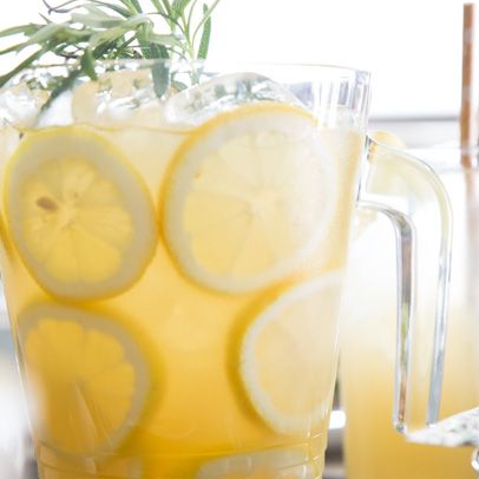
direct distance the ice cube at (223, 97)–the striped paper straw at (467, 83): 16.2 cm
the striped paper straw at (467, 83) camera distance: 61.1 cm
sensor-to-yellow drink at (465, 350) distance: 63.2 cm
camera range to the lemon slice at (248, 196): 48.3 cm
